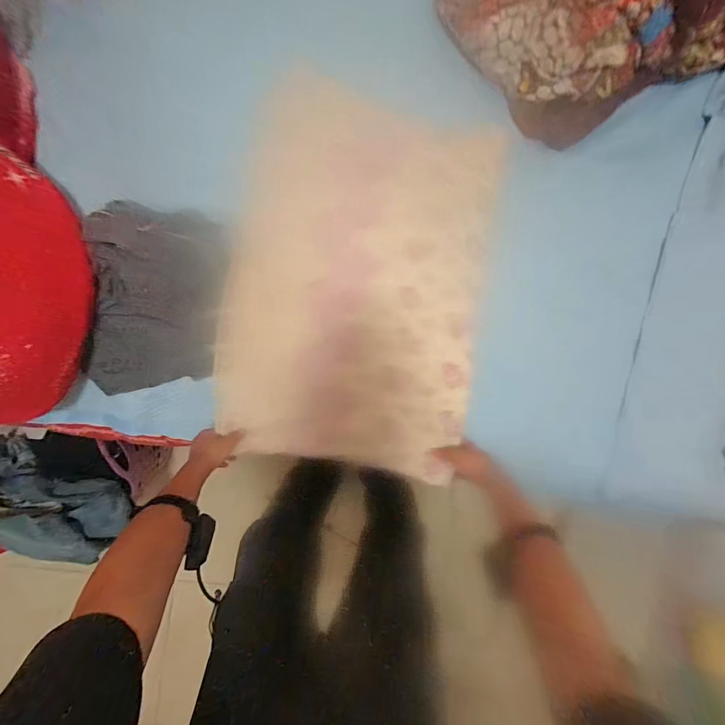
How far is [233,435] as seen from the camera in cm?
67.4

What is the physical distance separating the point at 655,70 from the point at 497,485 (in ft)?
2.932

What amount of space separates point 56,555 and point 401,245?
102.6cm

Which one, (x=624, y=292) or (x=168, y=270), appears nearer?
(x=168, y=270)

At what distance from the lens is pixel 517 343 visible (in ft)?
3.161

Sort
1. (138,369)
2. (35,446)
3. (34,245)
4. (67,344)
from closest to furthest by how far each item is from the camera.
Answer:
(34,245)
(67,344)
(138,369)
(35,446)

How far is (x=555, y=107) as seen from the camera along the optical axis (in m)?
0.676

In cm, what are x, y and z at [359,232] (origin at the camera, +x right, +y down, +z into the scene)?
(-0.6, -26.6, 67.3)

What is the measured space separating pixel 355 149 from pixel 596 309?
2.321 ft

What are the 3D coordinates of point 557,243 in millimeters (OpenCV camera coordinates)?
(500, -306, 840)

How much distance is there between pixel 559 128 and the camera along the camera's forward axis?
0.700 m

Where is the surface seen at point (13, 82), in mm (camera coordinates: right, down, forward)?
(-620, -497, 582)

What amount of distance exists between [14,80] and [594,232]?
122.8cm

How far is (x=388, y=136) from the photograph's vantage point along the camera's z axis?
0.620 meters

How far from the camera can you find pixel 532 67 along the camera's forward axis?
25.09 inches

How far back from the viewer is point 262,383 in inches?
27.45

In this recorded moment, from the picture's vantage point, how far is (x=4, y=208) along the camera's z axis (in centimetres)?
50.4

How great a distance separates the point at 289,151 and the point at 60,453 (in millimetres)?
882

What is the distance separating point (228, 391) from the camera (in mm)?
671

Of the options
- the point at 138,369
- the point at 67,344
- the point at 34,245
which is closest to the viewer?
the point at 34,245

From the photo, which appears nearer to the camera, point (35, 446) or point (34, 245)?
point (34, 245)

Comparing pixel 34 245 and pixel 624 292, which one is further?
pixel 624 292

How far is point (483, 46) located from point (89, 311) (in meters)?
0.911
